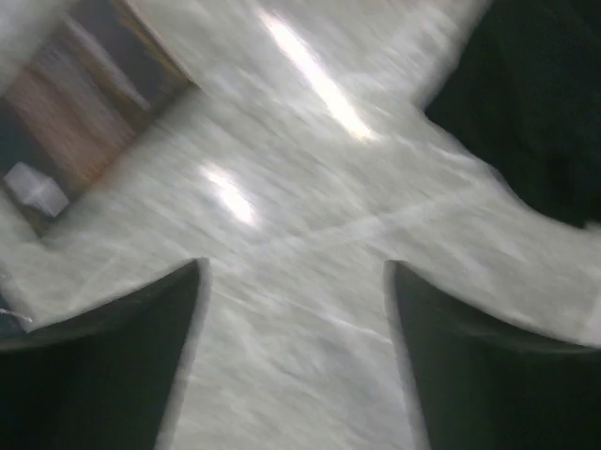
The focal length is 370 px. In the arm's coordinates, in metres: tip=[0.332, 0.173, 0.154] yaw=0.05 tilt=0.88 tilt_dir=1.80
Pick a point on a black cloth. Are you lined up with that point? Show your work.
Black cloth: at (518, 100)
Going straight down, the gripper lands at: (341, 245)
Offset right in the picture ~ 0.115 m
Offset up in the picture ~ 0.092 m
Picture right, in the arm's axes = (cos(yaw), sin(yaw)) = (cos(0.05), sin(0.05)) = (0.999, 0.050)
Picture up, in the arm's axes = (-sin(yaw), cos(yaw)) = (-0.050, 0.999)
Move = offset right * picture right + offset up * picture up = 0.115 * (0.999, 0.050) + 0.092 * (-0.050, 0.999) = (0.110, 0.098) m
Goal = tip + move = (0.332, 0.173) + (0.110, 0.098) = (0.442, 0.271) m
Length of the move = sqrt(0.110**2 + 0.098**2) = 0.147 m
Lined up (within 0.02 m)? 0.147 >= 0.02, so no
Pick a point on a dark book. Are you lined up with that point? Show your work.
Dark book: at (100, 79)
Going straight down, the gripper lands at: (341, 245)
Offset right in the picture ~ -0.198 m
Offset up in the picture ~ 0.138 m
Picture right, in the arm's axes = (cos(yaw), sin(yaw)) = (cos(0.05), sin(0.05)) = (0.999, 0.050)
Picture up, in the arm's axes = (-sin(yaw), cos(yaw)) = (-0.050, 0.999)
Move = offset right * picture right + offset up * picture up = -0.198 * (0.999, 0.050) + 0.138 * (-0.050, 0.999) = (-0.205, 0.128) m
Goal = tip + move = (0.332, 0.173) + (-0.205, 0.128) = (0.127, 0.301) m
Length of the move = sqrt((-0.205)**2 + 0.128**2) = 0.242 m
Lined up (within 0.02 m)? 0.242 >= 0.02, so no
